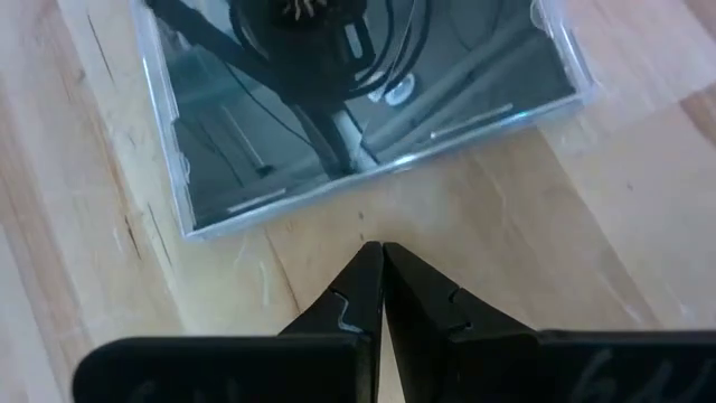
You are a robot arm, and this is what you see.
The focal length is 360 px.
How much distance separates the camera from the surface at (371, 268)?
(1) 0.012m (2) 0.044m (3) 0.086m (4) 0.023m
(3) 0.086m
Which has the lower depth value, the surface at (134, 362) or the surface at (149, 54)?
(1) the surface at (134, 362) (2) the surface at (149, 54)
(1) the surface at (134, 362)
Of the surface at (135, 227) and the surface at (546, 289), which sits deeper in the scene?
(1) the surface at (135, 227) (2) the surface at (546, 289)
(1) the surface at (135, 227)
